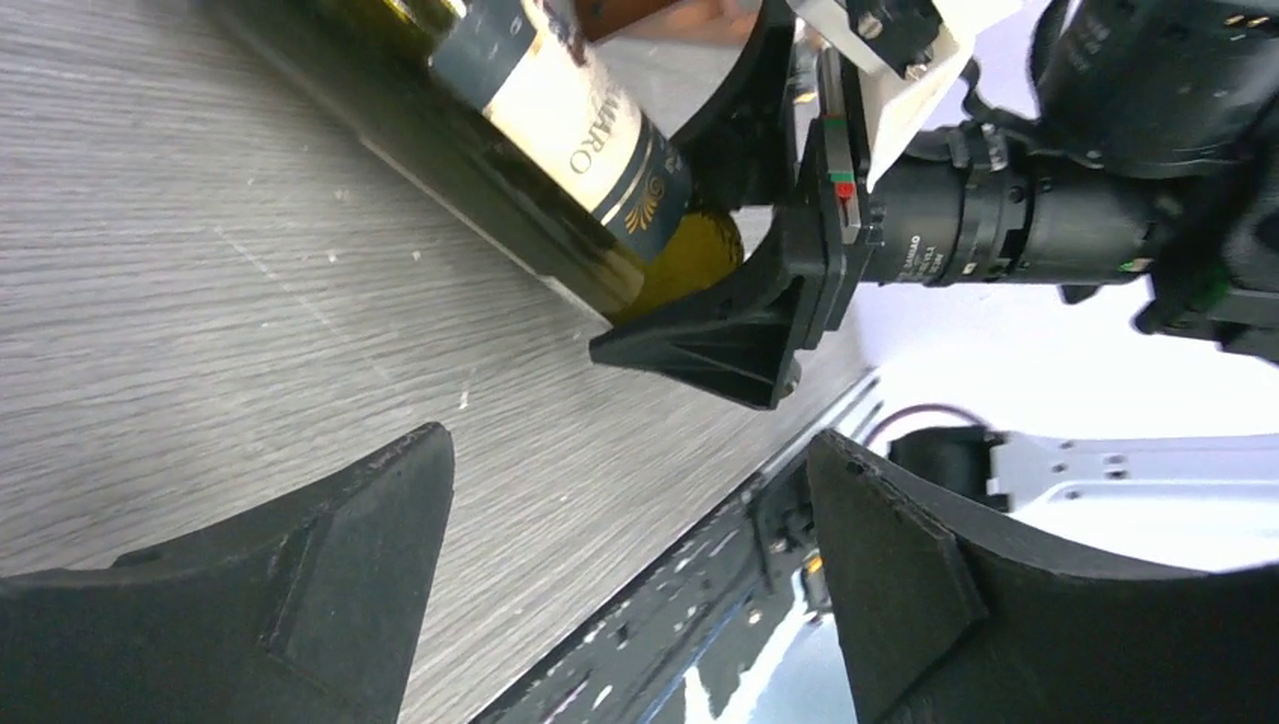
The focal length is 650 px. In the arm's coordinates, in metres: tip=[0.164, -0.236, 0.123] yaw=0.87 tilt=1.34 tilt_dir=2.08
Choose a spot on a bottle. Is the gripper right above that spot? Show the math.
Bottle: pixel (468, 86)
Where the gripper would land: (342, 473)
Error right in the picture ≈ -0.022 m (measured parallel to the ground, though from here the point appears right of the landing spot)
Error up in the picture ≈ 0.099 m
Picture right, in the arm's axes = (cos(yaw), sin(yaw)) = (cos(0.87), sin(0.87)) = (0.645, 0.764)
Picture up, in the arm's axes = (-sin(yaw), cos(yaw)) = (-0.764, 0.645)
Move = error right * picture right + error up * picture up = -0.022 * (0.645, 0.764) + 0.099 * (-0.764, 0.645) = (-0.090, 0.047) m
Goal = tip + move = (0.164, -0.236) + (-0.090, 0.047) = (0.074, -0.189) m
Length of the move = sqrt((-0.090)^2 + 0.047^2) = 0.102 m
Lined up (within 0.02 m)? 0.102 >= 0.02, so no
